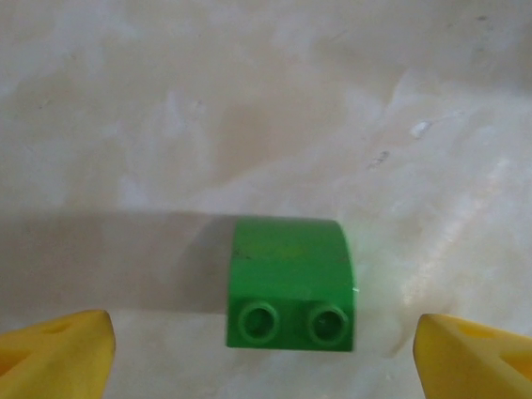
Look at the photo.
Q1. Tell me the width of the green lego near 289,268 in the real world.
A1. Just about 31 millimeters.

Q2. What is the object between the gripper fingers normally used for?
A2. Building things in play

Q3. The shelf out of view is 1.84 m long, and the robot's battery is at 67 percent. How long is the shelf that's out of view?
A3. 1.84 m

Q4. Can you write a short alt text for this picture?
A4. A green toy brick with two round studs sits on a pale marbled surface between two yellow gripper fingers.

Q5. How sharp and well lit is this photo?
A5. The photo is rather soft and dim, with uneven light and shadows across the surface.

